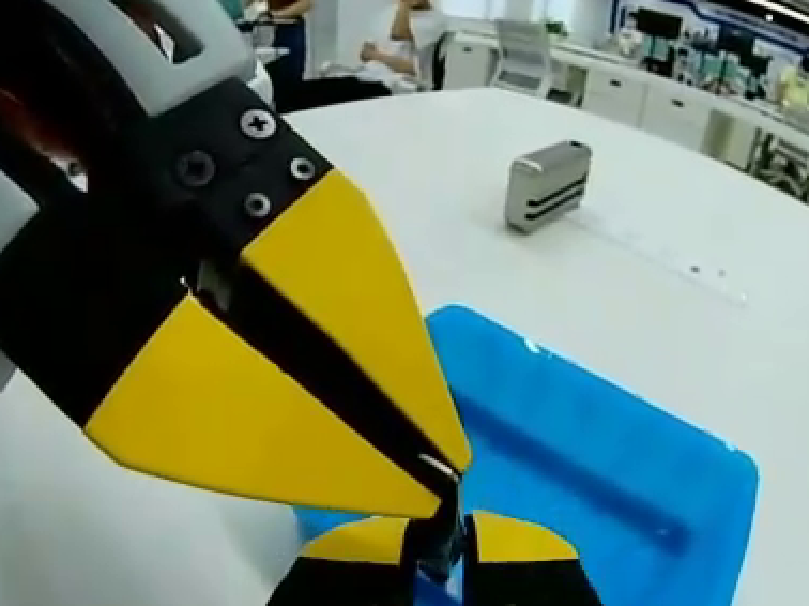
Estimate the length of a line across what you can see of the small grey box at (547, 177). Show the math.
Physical size ≈ 7.0 cm
Endpoints: (547, 148), (547, 223)
Apparent size = 223 - 148 = 75 px
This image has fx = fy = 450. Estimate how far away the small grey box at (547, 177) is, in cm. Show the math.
Depth = focal length * physical size / apparent size = 450 * 7.0 / 75 = 42.0 cm
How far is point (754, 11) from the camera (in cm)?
367.1
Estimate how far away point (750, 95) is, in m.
3.63
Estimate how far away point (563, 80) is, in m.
2.68
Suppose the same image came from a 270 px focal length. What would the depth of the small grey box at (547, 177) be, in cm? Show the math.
Depth = focal length * physical size / apparent size = 270 * 7.0 / 75 = 25.2 cm
